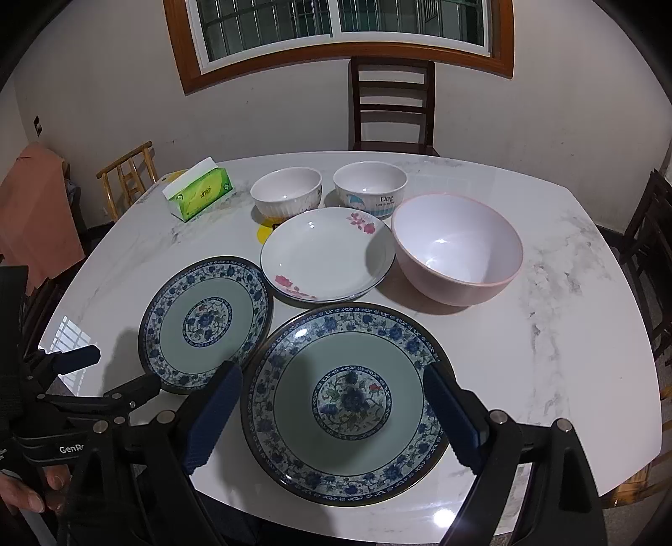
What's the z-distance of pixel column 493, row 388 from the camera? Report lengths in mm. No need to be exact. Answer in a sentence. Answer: Pixel column 493, row 388 sits about 214 millimeters away.
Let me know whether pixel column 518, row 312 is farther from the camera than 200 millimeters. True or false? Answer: true
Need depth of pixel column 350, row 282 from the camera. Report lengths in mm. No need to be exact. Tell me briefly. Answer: Maybe 317 millimeters.
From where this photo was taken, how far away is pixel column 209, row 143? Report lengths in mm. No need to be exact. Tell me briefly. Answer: About 1094 millimeters from the camera.
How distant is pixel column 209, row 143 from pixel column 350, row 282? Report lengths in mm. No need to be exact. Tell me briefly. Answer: About 1283 millimeters apart.
